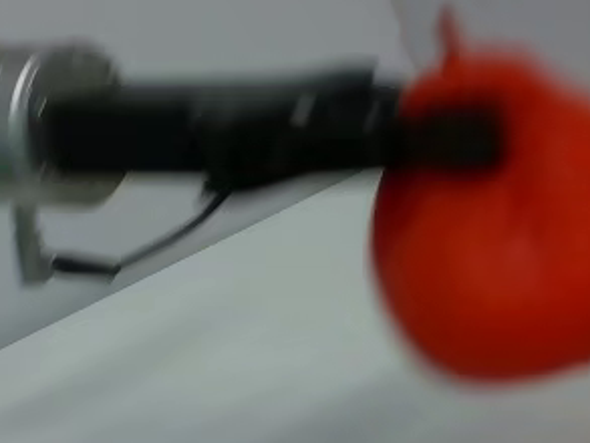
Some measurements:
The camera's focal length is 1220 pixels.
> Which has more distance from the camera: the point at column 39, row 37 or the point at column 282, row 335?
The point at column 39, row 37, it's more distant.
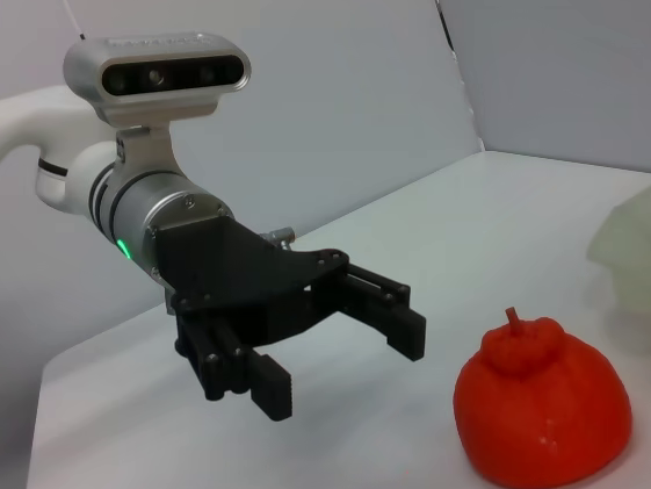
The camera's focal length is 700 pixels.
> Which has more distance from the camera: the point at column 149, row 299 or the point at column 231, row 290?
The point at column 149, row 299, it's more distant.
